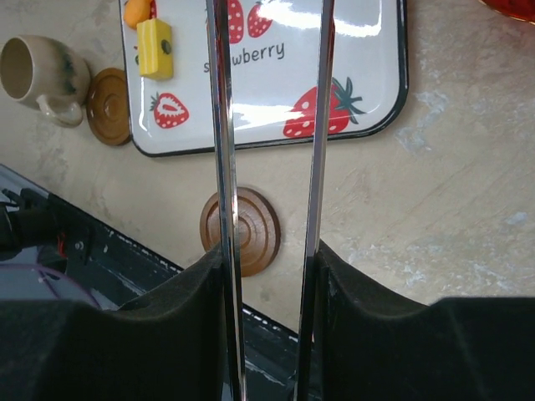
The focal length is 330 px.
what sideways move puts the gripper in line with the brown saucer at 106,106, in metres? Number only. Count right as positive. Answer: -0.244
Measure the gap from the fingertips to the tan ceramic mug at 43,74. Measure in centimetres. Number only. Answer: 44.4
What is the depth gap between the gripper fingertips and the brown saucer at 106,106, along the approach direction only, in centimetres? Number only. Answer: 33.4
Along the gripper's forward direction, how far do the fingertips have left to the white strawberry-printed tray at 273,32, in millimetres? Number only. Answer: 288
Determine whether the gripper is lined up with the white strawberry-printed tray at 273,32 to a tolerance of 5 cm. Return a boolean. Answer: true
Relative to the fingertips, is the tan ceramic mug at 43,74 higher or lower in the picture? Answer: higher
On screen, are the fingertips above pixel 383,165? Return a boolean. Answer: false
